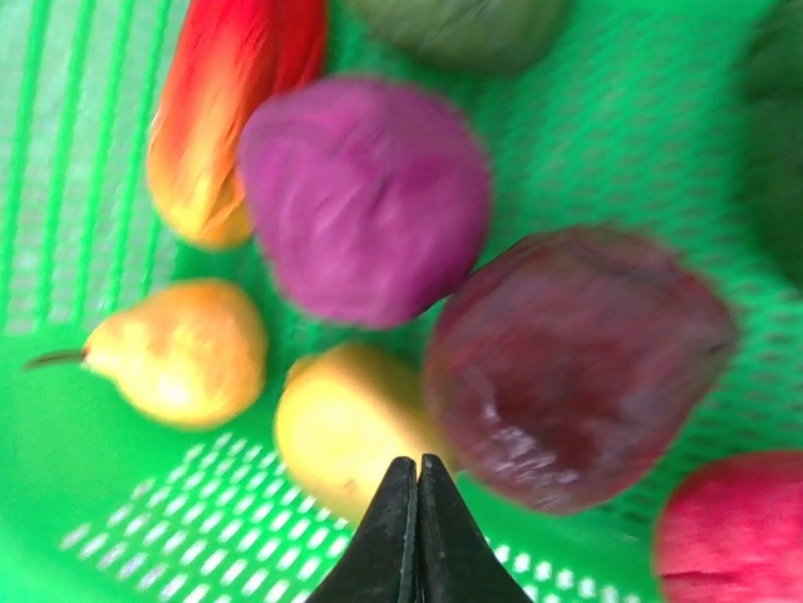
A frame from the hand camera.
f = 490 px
Would you say the food at (x=579, y=348) is wider than 10 centimeters?
=> no
How far away does the food at (x=579, y=348) sit from the point where this was shot? Tell me briefly.
=> The depth of the food at (x=579, y=348) is 11.8 centimeters.
